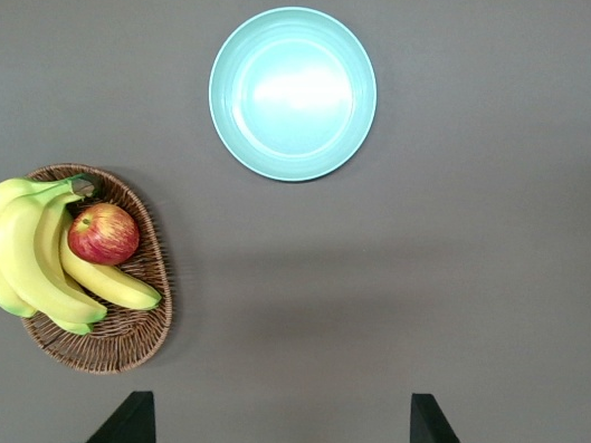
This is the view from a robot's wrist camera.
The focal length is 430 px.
**Question:** In this picture, how far from the camera is the wicker basket at (120, 349)? Report lengths in mm. Roughly is fine.
**Answer:** Approximately 581 mm.

**Question:** hey which is further back, the pale green plate at (292, 93) or the spot at (199, 426)
**Answer:** Farther: the spot at (199, 426)

**Question:** Depth estimate for the spot at (191, 123), please. Report lengths in mm. Roughly is fine.
**Answer:** 549 mm.

**Question:** Distance from the pale green plate at (292, 93) to the spot at (526, 277)? Report lengths in mm. Roughly is fine.
**Answer:** Straight line: 383 mm.

**Question:** How far from the camera would you say the spot at (526, 277) is? Report lengths in mm. Roughly is fine.
**Answer:** It's roughly 551 mm from the lens.

**Question:** What is the depth value of the spot at (337, 154)? Report lengths in mm. Roughly is fine.
**Answer:** The camera is 528 mm from the spot at (337, 154).

**Question:** what depth is the spot at (139, 137) at
Report lengths in mm. Roughly is fine.
**Answer:** Approximately 556 mm.

**Question:** dist the spot at (337, 154) to the wicker basket at (120, 349)? Report lengths in mm. Roughly is fine.
**Answer:** That's roughly 386 mm.

